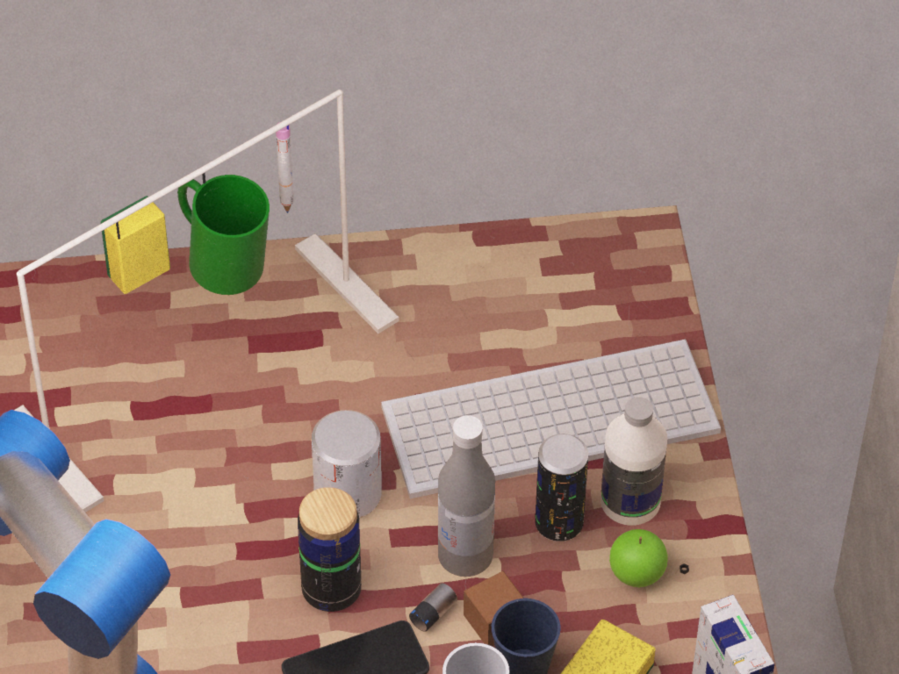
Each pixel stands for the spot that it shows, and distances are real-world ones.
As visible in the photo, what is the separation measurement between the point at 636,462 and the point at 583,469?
0.06 meters

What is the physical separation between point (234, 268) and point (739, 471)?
4.678ft

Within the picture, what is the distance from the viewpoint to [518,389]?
10.954 feet

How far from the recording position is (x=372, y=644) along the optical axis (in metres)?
3.14

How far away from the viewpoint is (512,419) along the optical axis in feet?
10.87

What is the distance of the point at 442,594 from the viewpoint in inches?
124.31

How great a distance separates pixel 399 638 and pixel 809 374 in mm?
1509

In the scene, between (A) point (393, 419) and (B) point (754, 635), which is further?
(A) point (393, 419)

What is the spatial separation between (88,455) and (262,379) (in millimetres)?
217

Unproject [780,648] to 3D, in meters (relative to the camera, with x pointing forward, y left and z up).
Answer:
(4.201, -0.469, -0.441)

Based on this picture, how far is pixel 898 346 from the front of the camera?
12.194ft

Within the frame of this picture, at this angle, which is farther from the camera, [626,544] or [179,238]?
[179,238]

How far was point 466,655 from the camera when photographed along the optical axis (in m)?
3.02

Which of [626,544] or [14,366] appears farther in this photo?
[14,366]

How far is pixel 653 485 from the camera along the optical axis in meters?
3.20

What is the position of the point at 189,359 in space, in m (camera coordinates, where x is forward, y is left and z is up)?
(3.384, 0.297, -0.026)

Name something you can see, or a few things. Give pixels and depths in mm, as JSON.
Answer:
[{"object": "cup", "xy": [526, 635], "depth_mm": 3126}]

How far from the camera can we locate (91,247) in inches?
183.13
